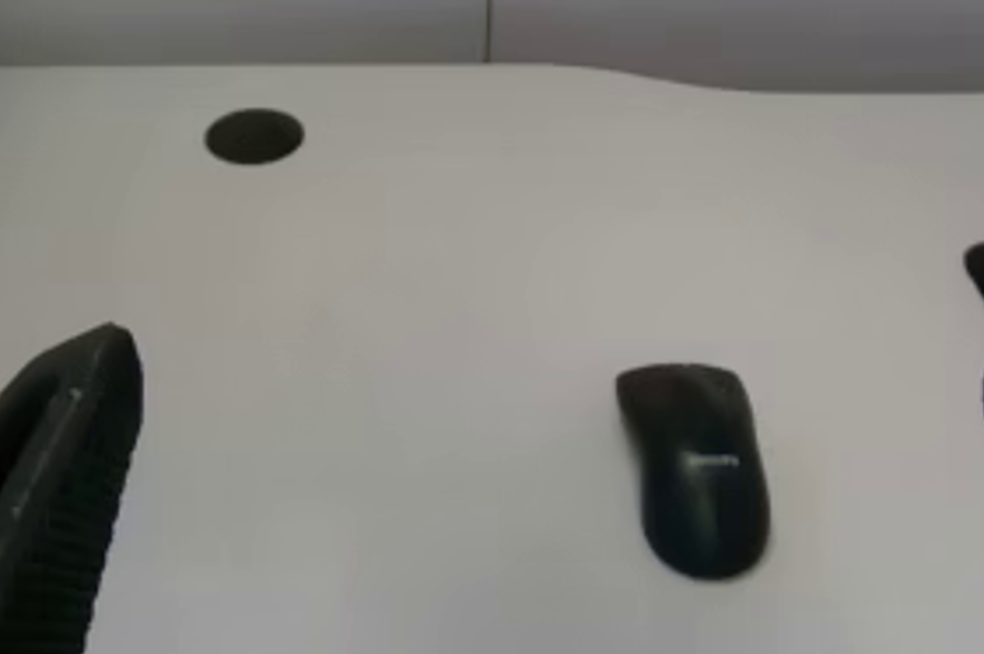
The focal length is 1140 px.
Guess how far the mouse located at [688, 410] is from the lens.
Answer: Its depth is about 19.3 inches.
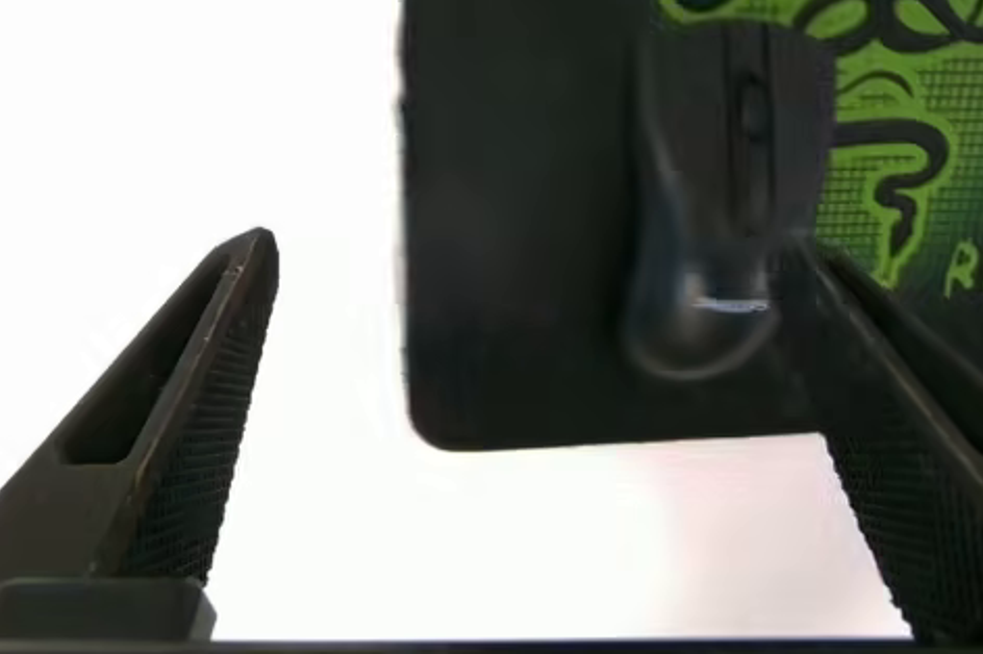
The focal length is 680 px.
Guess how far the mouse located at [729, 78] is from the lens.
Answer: Its depth is about 7.6 inches.
